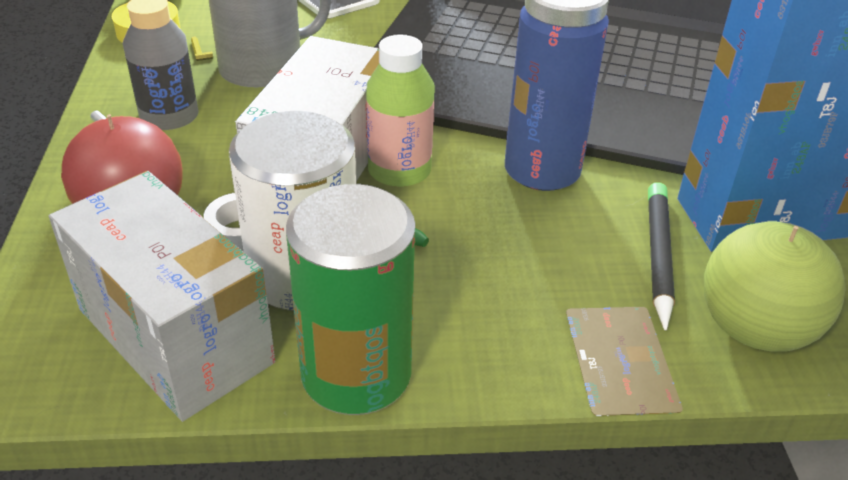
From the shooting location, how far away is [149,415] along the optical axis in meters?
0.498

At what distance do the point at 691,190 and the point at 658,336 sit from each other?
13.6cm

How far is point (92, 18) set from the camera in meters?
2.460

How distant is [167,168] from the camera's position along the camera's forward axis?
59.1 centimetres

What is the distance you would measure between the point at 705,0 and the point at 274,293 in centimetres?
53.6

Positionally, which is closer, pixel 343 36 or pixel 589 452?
pixel 343 36

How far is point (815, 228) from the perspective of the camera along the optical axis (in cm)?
61.9

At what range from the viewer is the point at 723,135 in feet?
1.911

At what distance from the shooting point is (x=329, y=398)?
1.611ft

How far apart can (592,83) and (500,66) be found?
0.609 ft

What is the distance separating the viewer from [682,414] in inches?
20.01

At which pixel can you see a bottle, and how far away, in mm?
(400, 114), 622 mm

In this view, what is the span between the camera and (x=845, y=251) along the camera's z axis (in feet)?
2.038

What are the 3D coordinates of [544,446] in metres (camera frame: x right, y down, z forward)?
(0.072, 0.123, 0.517)

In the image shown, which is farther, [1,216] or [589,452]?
[1,216]

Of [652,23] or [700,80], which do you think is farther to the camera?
[652,23]

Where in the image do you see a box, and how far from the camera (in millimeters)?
(167,291), 461 millimeters

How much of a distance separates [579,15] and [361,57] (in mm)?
186

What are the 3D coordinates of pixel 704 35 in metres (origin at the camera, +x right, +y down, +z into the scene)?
(0.269, -0.196, 0.836)
